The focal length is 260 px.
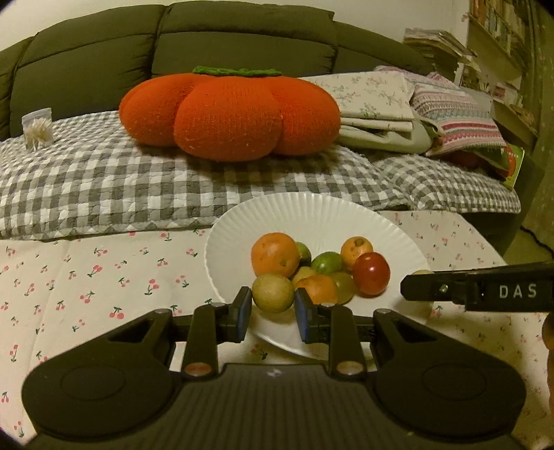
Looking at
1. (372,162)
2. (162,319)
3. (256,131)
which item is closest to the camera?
(162,319)

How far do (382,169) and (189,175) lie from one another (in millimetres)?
399

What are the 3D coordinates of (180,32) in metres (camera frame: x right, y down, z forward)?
(-0.293, -0.635, 0.591)

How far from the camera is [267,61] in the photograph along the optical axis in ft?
2.169

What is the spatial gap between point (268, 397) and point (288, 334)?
115 mm

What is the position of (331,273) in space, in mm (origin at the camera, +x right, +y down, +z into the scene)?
(51, 36, 223)

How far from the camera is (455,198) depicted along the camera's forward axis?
1.363 feet

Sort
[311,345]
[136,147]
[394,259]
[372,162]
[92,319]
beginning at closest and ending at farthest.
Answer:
[311,345] → [92,319] → [394,259] → [136,147] → [372,162]

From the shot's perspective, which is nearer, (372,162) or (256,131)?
(256,131)

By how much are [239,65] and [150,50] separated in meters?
0.296

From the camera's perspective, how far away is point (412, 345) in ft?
0.215

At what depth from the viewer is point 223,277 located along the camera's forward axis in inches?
7.57

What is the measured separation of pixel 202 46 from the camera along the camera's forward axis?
2.019 ft

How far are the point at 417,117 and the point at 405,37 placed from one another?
872 mm

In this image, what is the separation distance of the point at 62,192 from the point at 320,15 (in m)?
0.942

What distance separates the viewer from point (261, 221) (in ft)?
0.898

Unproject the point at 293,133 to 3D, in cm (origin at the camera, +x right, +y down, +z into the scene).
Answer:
(2.5, -12.4, 30.3)

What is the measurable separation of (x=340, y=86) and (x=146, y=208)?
21.66 inches

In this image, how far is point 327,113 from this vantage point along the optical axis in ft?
1.055

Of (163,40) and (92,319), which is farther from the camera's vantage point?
(163,40)

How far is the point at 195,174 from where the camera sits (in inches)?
11.78

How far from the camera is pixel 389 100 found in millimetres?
490
